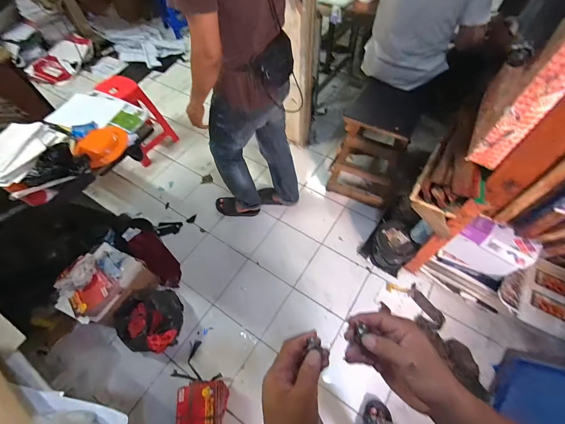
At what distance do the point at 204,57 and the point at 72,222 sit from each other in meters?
1.15

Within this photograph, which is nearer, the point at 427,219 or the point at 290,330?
the point at 427,219

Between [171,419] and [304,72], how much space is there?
1.82m

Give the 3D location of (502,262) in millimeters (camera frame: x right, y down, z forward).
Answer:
(946, 216, 1170)

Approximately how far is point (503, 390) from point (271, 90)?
1.56 m

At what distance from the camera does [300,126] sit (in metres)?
1.85

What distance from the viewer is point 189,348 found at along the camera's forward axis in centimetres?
134.0

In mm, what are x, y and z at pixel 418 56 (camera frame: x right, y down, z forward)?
(581, -660, 1160)

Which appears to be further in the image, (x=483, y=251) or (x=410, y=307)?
(x=410, y=307)

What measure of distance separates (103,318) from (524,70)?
171.7cm

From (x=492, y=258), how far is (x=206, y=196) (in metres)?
1.56

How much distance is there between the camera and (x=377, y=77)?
1.32 m

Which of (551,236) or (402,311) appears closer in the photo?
(551,236)

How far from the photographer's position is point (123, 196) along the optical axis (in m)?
1.78

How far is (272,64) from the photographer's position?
0.92 meters

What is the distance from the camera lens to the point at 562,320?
1.20m

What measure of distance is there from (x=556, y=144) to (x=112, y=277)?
160.5 centimetres

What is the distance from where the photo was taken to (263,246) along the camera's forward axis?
1573 mm

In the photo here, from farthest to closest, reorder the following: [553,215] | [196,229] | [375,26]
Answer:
[196,229] → [375,26] → [553,215]

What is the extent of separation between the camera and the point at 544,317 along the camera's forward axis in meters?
1.21

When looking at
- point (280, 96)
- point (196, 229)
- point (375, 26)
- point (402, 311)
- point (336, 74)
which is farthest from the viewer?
point (336, 74)

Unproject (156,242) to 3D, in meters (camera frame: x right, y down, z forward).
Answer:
(-0.686, 0.168, 1.492)

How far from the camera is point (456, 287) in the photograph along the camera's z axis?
4.527ft
